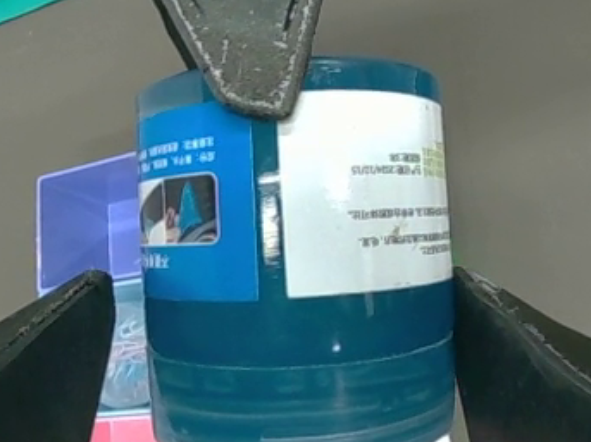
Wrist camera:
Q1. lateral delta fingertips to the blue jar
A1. 0.4 cm to the right, approximately.

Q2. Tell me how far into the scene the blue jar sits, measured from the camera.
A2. It's about 11.1 cm away.

